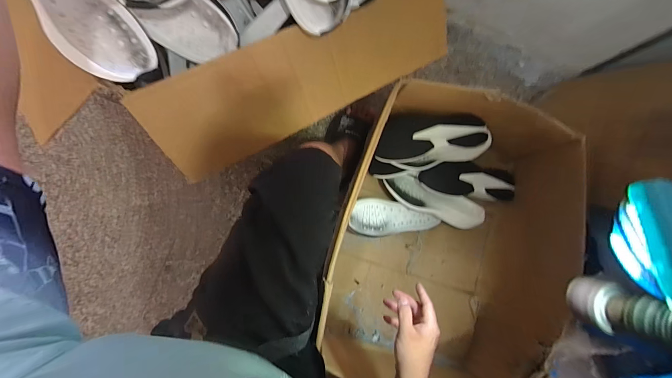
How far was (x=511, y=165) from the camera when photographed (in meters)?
0.945

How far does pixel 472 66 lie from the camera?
1041 mm

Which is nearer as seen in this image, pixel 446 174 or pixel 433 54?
pixel 433 54

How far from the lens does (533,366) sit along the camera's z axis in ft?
2.315

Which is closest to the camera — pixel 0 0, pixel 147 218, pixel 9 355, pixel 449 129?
pixel 9 355

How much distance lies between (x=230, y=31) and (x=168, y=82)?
0.433 feet

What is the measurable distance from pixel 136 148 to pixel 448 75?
1025 mm

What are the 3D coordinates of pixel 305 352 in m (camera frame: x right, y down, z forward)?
(-0.060, 0.317, 0.571)

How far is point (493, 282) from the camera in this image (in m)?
0.853

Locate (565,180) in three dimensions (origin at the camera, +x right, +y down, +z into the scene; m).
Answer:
(0.565, -0.021, 0.722)

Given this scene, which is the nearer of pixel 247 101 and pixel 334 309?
pixel 247 101

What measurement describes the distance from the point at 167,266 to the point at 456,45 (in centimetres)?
118.4

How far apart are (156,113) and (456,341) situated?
94.7 centimetres

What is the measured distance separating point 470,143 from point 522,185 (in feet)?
0.880

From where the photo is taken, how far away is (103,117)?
0.855m

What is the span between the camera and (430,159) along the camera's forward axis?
822mm

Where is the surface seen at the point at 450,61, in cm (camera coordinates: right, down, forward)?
(40.1, -44.9, 103.3)

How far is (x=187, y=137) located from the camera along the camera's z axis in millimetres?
513

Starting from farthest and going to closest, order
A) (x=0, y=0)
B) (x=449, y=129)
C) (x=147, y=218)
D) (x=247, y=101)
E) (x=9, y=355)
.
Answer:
1. (x=147, y=218)
2. (x=449, y=129)
3. (x=247, y=101)
4. (x=0, y=0)
5. (x=9, y=355)

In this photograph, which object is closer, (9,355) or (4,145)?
(9,355)

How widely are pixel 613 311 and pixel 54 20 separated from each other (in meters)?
0.747

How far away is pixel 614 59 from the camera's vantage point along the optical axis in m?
0.955

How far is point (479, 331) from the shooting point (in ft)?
2.873
